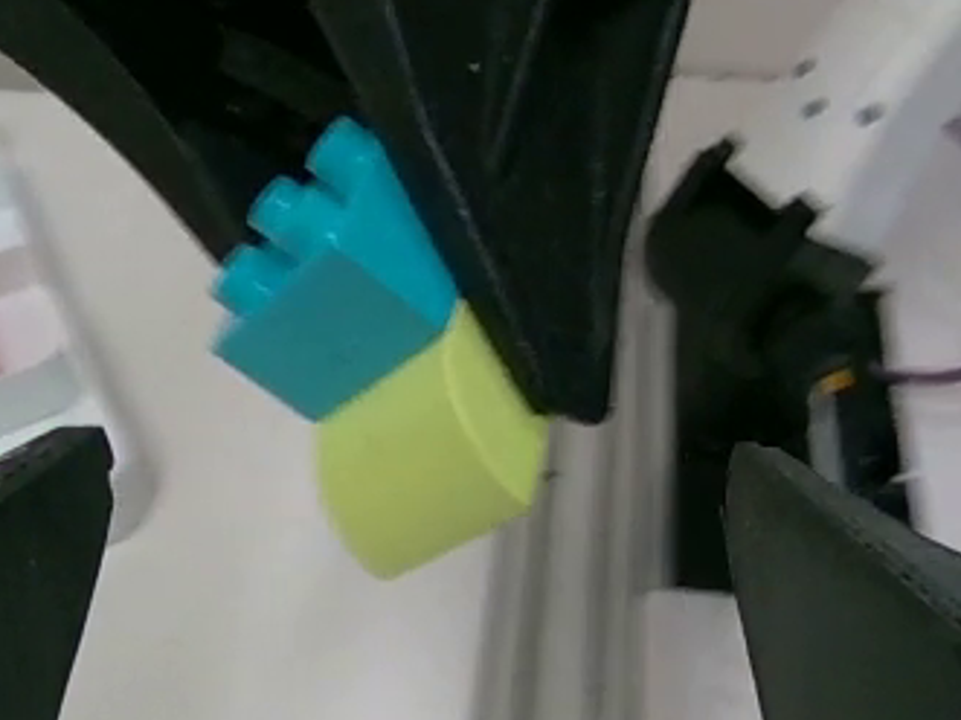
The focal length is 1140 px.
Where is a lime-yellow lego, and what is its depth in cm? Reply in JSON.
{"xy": [434, 460], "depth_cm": 14.7}
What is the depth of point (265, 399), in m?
0.587
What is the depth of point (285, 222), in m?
0.149
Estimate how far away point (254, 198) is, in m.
0.180
